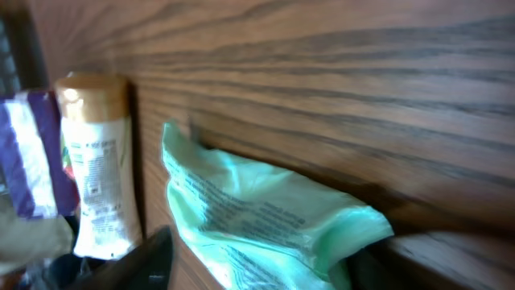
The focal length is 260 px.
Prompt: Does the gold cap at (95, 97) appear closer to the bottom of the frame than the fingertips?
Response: no

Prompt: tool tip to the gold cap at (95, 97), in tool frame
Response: left by 11.5 cm / up by 2.4 cm / forward by 11.0 cm

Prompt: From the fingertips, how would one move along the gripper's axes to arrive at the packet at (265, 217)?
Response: right by 0.4 cm / up by 0.7 cm / forward by 0.4 cm

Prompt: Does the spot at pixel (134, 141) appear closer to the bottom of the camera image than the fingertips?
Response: no

